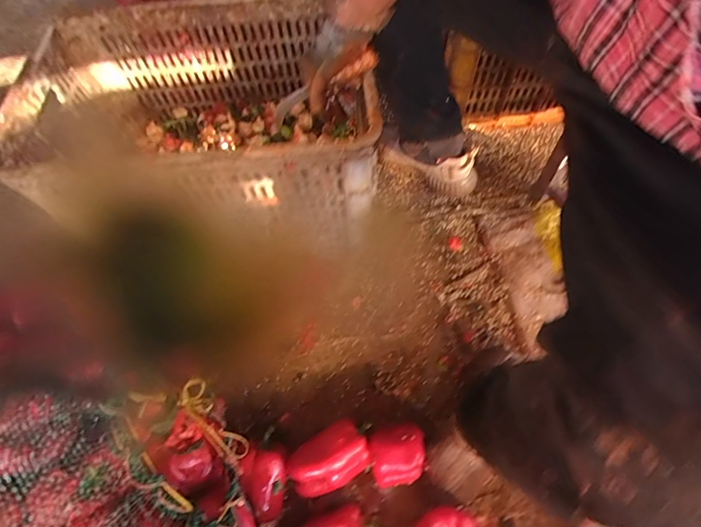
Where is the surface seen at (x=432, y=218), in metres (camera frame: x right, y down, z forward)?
(0.172, -0.095, 0.788)

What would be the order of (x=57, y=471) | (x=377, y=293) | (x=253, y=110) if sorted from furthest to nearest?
(x=253, y=110) > (x=377, y=293) > (x=57, y=471)

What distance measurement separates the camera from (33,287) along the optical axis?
2.338ft

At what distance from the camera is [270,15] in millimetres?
709

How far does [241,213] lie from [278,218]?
5.9cm

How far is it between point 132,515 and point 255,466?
0.158m

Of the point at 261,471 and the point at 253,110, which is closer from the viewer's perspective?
the point at 261,471

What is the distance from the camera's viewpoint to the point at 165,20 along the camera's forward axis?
0.678 meters

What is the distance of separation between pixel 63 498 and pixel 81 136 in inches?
21.97

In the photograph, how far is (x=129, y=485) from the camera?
42.4cm

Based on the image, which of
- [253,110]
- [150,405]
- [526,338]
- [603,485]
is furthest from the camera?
[253,110]

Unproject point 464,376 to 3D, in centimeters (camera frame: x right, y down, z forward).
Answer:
(19.6, 19.2, 64.2)

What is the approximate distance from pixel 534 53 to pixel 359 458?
73.1 centimetres

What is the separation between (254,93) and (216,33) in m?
0.127

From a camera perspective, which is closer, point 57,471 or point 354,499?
point 57,471

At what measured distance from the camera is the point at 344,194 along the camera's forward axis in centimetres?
57.4

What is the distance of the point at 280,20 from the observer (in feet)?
2.263

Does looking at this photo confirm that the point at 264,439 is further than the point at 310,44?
No

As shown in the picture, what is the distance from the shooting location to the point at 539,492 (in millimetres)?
248

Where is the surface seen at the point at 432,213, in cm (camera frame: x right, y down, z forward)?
(17.4, -10.6, 79.4)

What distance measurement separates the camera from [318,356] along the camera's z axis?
68.2 cm

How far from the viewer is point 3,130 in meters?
0.509

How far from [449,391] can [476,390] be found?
0.387 feet
